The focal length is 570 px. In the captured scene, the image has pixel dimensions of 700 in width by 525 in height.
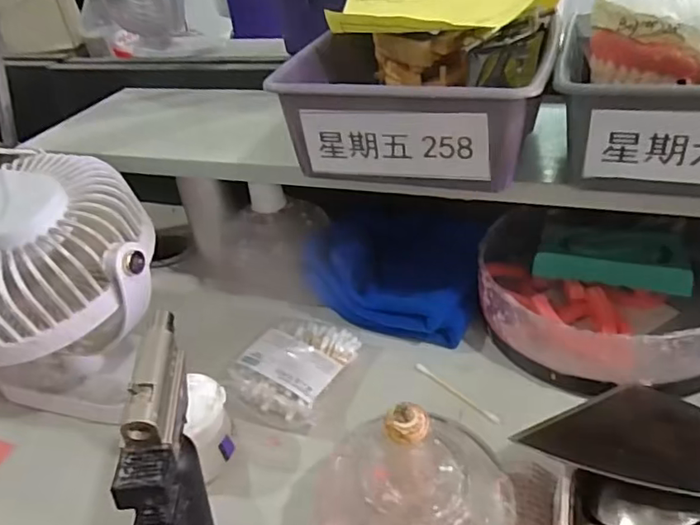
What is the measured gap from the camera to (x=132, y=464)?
21.6cm

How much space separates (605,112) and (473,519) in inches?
8.30

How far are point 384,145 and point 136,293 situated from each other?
0.594ft

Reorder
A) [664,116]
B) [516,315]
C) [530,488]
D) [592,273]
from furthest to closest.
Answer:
1. [592,273]
2. [516,315]
3. [530,488]
4. [664,116]

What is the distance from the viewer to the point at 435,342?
1.441 ft

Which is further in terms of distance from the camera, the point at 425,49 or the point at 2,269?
the point at 425,49

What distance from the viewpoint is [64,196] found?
357mm

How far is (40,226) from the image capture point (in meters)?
0.34

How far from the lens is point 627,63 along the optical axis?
310mm

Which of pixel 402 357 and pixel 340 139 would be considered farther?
pixel 402 357

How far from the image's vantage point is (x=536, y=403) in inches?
15.14

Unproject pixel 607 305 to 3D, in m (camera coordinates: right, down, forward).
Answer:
(0.189, 0.031, 0.422)

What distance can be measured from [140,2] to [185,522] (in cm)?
60.3

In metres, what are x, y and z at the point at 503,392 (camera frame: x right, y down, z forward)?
(0.105, 0.089, 0.395)

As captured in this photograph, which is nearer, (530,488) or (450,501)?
(450,501)

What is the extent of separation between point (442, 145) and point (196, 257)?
12.51 inches

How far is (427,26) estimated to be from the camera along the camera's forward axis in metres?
0.37

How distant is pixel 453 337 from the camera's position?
42.9 centimetres

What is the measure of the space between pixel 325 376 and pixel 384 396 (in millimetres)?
43

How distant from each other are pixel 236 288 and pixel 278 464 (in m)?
0.19

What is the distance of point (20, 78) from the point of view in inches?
23.06

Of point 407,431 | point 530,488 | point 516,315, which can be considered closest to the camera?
point 407,431

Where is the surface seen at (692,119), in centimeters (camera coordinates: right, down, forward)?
(17.1, -7.1, 28.4)
